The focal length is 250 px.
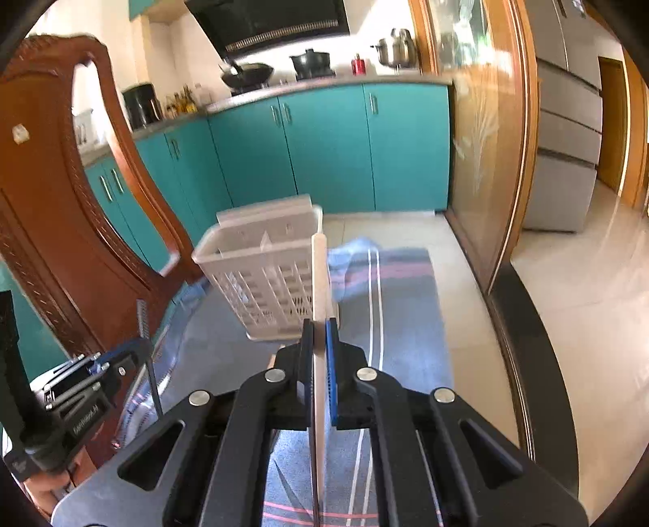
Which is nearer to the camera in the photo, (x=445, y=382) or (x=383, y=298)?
(x=445, y=382)

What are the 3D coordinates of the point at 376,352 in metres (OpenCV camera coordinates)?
(0.068, 0.109, 0.290)

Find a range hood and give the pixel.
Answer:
[276,20]

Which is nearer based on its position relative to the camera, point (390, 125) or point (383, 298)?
point (383, 298)

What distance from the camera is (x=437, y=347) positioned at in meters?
0.266

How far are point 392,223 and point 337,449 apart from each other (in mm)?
1252

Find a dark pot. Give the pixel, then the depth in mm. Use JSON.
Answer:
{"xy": [310, 61], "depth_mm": 1038}

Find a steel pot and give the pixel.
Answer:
(395,46)

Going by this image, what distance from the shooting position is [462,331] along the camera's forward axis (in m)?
0.759

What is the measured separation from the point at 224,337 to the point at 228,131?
1.198m

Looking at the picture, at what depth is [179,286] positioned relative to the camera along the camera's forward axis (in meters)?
0.364

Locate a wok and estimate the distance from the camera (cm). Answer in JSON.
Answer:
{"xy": [247, 75], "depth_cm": 104.7}

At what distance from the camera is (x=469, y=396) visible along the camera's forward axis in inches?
22.73

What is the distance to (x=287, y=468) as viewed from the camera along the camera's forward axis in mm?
194

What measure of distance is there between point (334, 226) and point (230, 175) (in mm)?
667

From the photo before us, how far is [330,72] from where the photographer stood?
1.118m

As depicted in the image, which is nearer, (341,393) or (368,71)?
(341,393)

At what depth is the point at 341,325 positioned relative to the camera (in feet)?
1.106

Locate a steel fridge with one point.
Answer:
[568, 134]

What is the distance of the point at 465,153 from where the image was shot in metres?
0.942

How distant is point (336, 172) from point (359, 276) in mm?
1003

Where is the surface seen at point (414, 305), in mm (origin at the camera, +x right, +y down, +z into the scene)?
(128, 57, 322)
